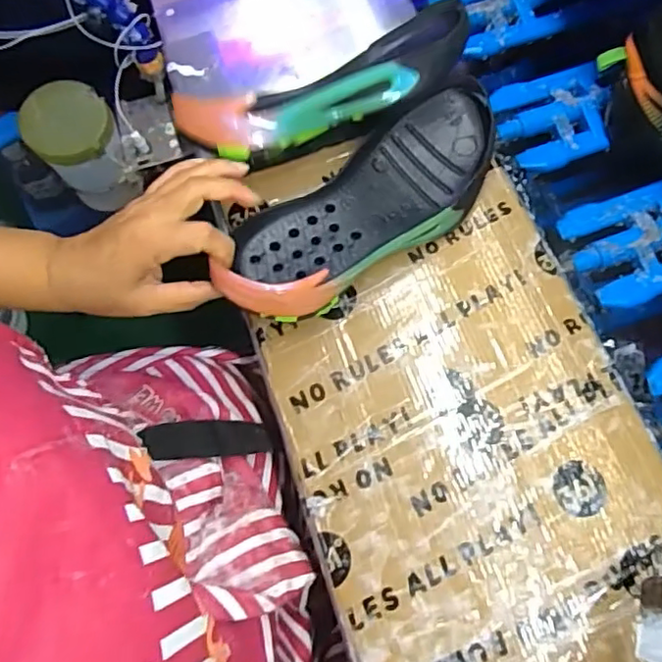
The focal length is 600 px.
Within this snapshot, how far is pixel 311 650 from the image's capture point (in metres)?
0.518

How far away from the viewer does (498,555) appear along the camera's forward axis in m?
0.403

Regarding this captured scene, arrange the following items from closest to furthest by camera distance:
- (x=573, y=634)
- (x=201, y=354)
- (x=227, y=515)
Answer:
(x=573, y=634) < (x=227, y=515) < (x=201, y=354)

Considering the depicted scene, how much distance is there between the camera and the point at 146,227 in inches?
15.18

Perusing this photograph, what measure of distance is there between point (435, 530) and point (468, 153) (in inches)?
10.93

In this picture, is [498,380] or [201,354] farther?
[201,354]

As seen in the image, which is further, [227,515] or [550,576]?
[227,515]

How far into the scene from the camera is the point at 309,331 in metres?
0.455

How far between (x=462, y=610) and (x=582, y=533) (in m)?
0.090

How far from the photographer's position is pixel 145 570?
25.4cm

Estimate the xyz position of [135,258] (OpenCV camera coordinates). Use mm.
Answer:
(-121, -49, 388)

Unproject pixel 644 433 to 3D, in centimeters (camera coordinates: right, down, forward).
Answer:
(21.5, 6.7, 41.1)

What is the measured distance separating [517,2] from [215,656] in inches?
23.66

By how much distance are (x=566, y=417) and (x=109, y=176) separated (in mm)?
460

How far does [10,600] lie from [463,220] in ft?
1.190

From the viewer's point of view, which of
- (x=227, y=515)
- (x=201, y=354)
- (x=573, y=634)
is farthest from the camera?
(x=201, y=354)

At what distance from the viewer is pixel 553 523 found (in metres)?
0.405

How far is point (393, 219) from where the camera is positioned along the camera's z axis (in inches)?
17.73

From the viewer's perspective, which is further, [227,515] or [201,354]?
[201,354]

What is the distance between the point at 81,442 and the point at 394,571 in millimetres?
231

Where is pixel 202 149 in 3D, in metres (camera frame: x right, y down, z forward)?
(-0.094, -0.138, 0.443)

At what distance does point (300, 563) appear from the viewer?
44.8 cm

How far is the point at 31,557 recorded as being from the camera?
223 millimetres
